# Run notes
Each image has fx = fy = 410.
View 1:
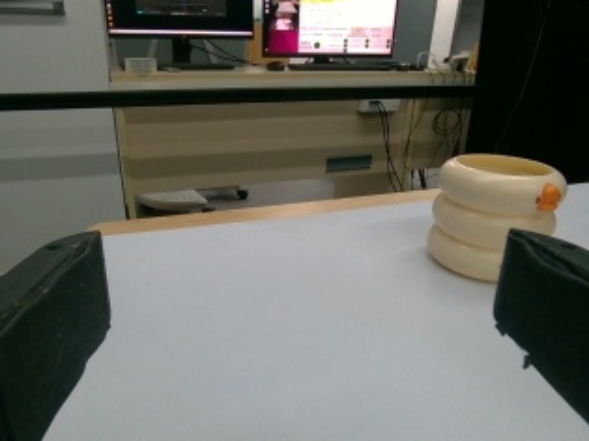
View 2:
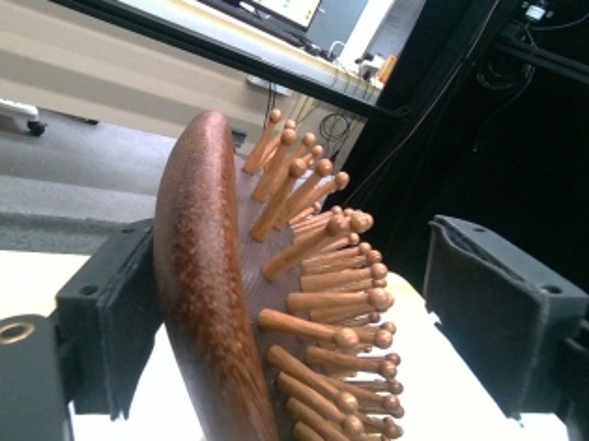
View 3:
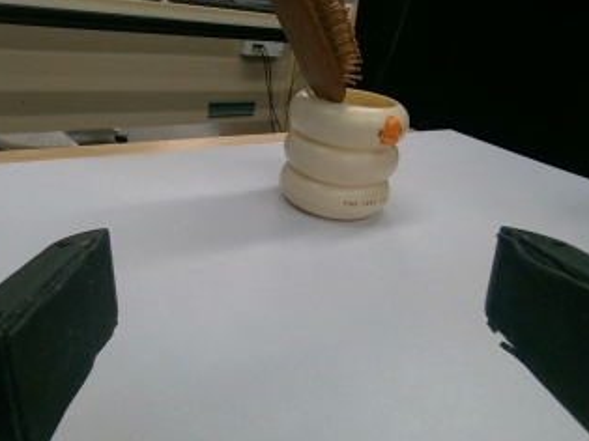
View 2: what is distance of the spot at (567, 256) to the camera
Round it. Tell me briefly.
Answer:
Looks like 1.2 m.
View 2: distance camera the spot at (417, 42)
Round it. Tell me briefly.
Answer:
1.2 m, roughly.
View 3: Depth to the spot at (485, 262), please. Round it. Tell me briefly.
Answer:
I'd say 0.3 m.
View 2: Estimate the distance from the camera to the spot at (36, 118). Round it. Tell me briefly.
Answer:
Maybe 1.5 m.
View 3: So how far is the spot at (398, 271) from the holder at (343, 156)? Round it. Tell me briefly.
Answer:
It comes to 0.1 m.
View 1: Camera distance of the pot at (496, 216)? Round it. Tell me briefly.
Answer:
I'd say 0.4 m.
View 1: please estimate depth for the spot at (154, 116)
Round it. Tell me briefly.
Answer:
Maybe 1.4 m.
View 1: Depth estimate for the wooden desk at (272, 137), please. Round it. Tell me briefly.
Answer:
That's 1.5 m.
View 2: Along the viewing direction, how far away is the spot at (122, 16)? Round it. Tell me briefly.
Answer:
0.8 m or so.
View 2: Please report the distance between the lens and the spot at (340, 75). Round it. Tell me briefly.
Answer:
1.5 m, roughly.
